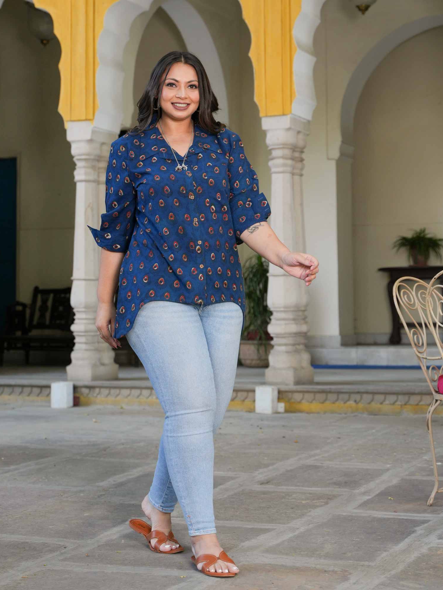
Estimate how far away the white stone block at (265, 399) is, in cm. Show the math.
Opposite edges: (266, 385), (266, 414)
Physical span: about 22.9 cm
Span in pixels = 414 - 385 = 29 px
Focal length: about 900 px
Depth = focal length * physical span / span in pixels = 900 * 22.9 / 29 = 710.7 cm
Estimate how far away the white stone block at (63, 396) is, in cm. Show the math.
Opposite edges: (62, 381), (62, 408)
Physical span: about 23.1 cm
Span in pixels = 408 - 381 = 27 px
Depth = focal length * physical span / span in pixels = 900 * 23.1 / 27 = 770.0 cm
